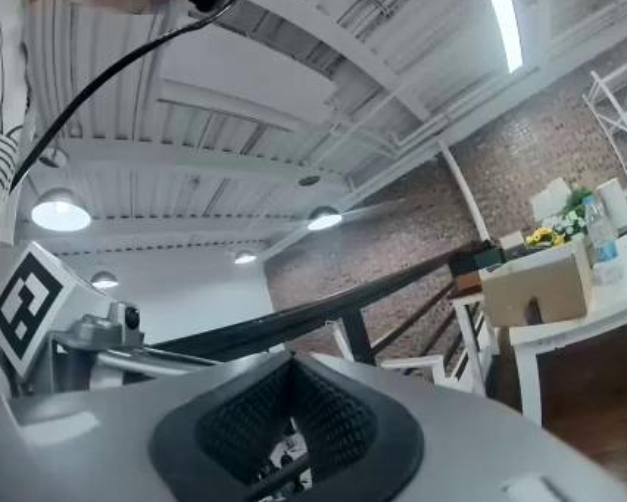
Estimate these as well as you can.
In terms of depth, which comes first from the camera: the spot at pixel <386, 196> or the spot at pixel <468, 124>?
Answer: The spot at pixel <468, 124>.
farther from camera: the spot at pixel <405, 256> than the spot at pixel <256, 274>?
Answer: No.
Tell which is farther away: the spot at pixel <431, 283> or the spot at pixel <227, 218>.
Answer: The spot at pixel <227, 218>.
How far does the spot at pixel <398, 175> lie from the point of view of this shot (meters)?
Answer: 3.19 metres.
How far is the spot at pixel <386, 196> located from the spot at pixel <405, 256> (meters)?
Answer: 0.98 metres.
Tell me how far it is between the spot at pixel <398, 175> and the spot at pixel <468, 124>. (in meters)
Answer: 1.21 metres.
